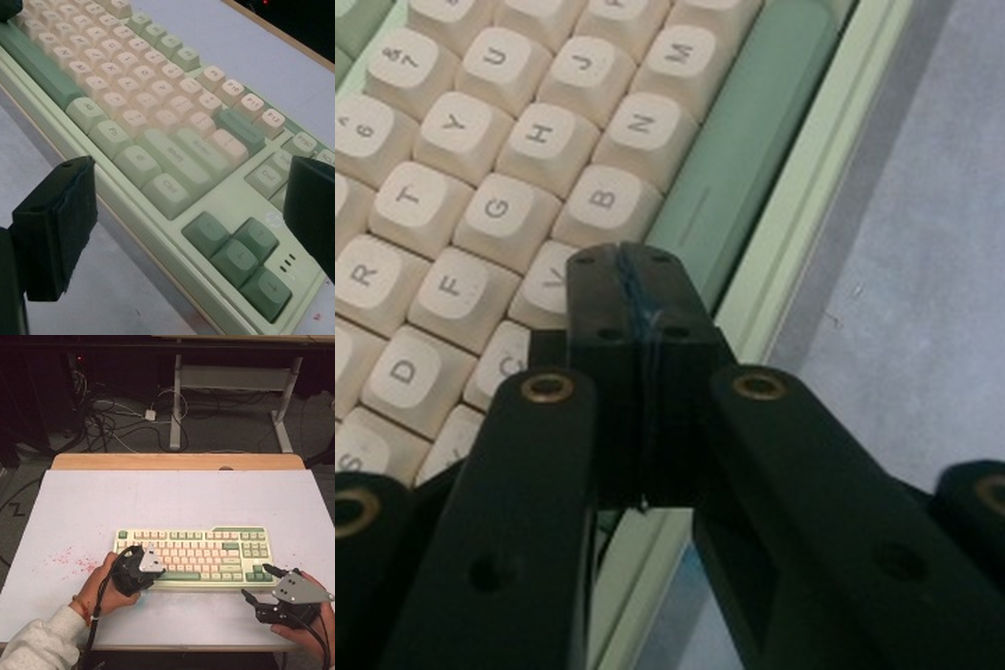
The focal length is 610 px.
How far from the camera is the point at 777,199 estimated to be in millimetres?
126

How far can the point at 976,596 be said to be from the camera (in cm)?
5.3

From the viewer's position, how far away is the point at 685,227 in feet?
0.383

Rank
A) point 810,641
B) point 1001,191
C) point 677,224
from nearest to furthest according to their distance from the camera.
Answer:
point 810,641 → point 677,224 → point 1001,191

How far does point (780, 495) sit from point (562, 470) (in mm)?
22

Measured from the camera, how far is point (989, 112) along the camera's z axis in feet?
0.508

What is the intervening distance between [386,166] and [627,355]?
0.078m

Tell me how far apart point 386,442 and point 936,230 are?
4.97 inches

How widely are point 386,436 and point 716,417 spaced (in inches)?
2.51

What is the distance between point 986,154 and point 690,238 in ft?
0.266

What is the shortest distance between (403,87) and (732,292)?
0.084 metres

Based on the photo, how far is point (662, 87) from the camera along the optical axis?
0.128 meters

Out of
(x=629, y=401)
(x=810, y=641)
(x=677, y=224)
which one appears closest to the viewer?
(x=810, y=641)

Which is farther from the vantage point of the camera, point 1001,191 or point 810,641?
point 1001,191

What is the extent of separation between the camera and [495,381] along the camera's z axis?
0.107m

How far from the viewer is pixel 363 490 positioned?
0.060 metres

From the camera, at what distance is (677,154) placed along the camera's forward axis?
0.125 m

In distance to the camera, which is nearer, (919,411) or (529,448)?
(529,448)

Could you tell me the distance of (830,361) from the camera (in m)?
0.137

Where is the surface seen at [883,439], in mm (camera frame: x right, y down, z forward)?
(43, 22, 131)

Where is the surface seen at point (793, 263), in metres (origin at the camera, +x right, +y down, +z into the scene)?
(0.024, -0.014, 0.124)

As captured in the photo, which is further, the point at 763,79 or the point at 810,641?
the point at 763,79

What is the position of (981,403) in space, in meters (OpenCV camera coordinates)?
(0.063, 0.014, 0.133)
